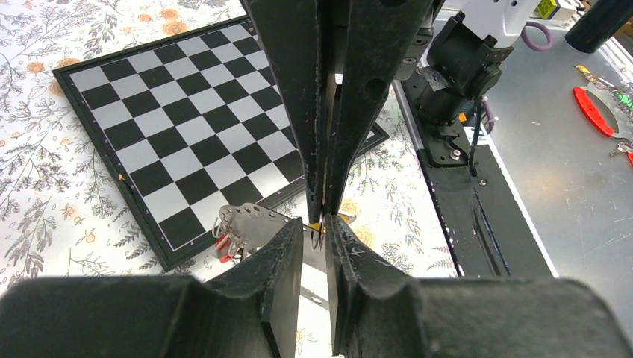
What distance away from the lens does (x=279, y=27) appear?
0.09m

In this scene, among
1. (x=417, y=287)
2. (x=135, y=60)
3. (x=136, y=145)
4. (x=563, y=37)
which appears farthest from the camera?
(x=563, y=37)

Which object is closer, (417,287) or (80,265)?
(417,287)

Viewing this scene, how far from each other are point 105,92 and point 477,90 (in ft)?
1.53

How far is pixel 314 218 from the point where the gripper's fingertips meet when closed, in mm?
7

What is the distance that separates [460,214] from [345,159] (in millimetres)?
336

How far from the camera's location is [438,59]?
39.9cm

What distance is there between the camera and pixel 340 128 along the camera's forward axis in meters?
0.12

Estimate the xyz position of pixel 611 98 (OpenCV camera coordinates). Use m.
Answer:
(0.551, -0.157, 0.597)

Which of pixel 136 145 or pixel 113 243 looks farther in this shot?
pixel 136 145

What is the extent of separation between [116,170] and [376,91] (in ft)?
1.12

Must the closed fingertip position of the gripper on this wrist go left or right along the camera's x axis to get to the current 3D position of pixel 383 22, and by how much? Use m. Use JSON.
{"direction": "right", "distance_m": 0.020}

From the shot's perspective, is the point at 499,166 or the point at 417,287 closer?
the point at 417,287

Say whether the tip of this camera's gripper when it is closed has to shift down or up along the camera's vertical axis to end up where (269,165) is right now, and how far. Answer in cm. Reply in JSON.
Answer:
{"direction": "up", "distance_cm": 3.9}

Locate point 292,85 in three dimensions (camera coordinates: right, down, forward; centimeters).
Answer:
(-0.9, -3.4, 11.2)

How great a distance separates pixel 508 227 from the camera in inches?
16.31

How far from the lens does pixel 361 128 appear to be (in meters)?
0.12

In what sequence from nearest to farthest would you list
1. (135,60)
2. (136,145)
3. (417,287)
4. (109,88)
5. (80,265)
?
(417,287) → (80,265) → (136,145) → (109,88) → (135,60)

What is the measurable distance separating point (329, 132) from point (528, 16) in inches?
13.50

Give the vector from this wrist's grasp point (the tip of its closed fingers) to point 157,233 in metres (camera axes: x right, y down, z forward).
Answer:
(-0.160, 0.032, 0.173)

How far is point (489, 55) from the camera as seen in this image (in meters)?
0.36

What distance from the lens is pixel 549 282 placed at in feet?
0.11

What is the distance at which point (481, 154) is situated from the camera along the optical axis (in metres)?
0.47

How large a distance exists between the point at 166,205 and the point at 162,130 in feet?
0.34

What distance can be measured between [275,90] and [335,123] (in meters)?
0.35

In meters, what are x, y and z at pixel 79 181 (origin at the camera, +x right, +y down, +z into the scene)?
(-0.269, -0.001, 0.358)

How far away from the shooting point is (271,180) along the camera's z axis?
1.231 feet
